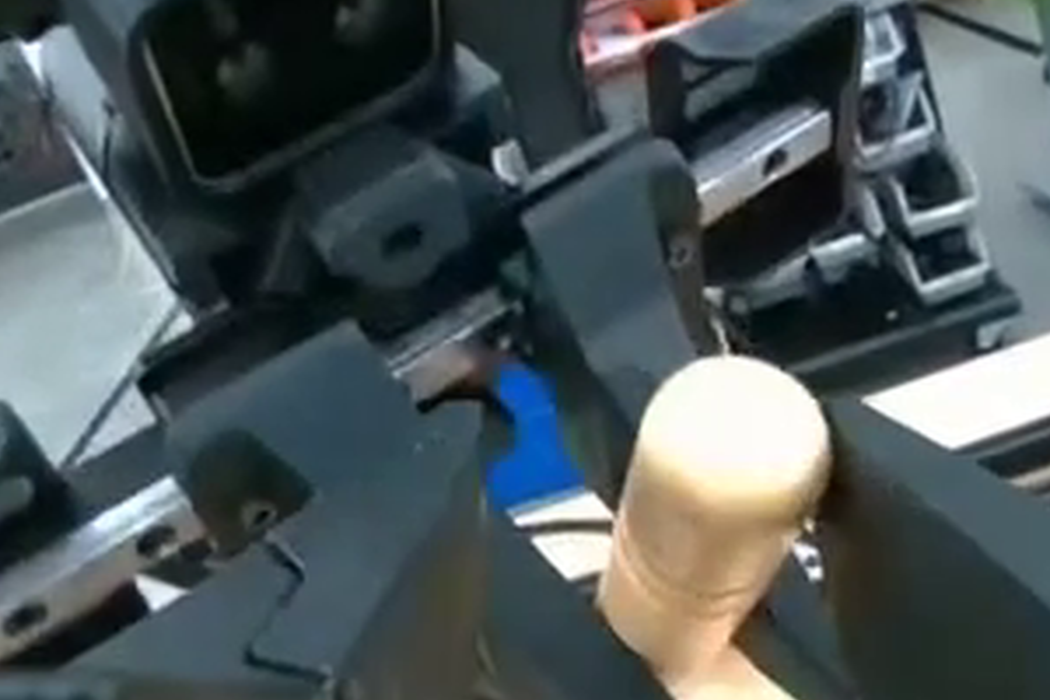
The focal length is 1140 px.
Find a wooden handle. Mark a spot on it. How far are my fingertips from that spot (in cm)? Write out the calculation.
Where the fingertips would meet: at (645, 451), depth ≈ 10.9 cm
Wooden handle: at (733, 442), depth ≈ 9.8 cm
Forward = object depth - fingertip depth = 9.8 - 10.9 = -1.1 cm
Right of the fingertips ≈ 0.7 cm
Down from the fingertips ≈ -0.3 cm
Distance = √(forward² + right² + down²) = √((-1.1)² + 0.7² + (-0.3)²) = 1.3 cm
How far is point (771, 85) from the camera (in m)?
0.204
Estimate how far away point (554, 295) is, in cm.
16.4
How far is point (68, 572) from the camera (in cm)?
16.2
